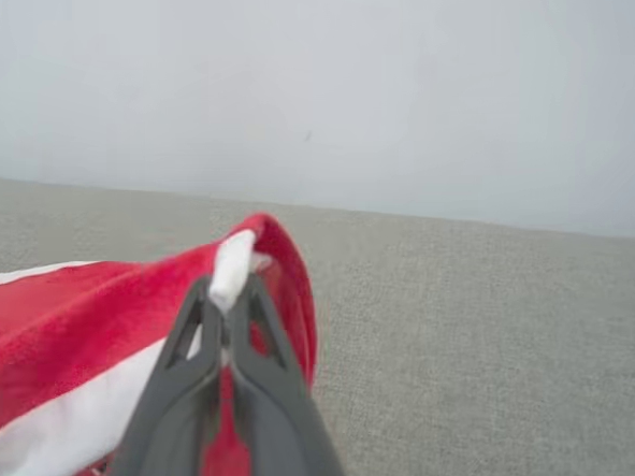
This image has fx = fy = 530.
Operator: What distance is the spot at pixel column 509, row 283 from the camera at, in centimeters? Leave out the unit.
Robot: 33.3
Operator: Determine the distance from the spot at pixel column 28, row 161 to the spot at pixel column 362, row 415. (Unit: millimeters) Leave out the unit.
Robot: 621
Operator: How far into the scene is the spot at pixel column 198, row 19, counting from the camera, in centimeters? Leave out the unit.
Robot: 53.6
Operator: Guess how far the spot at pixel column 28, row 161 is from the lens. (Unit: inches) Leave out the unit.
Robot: 26.3
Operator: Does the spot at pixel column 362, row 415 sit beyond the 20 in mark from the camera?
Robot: no
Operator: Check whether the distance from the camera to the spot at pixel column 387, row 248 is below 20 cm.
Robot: no
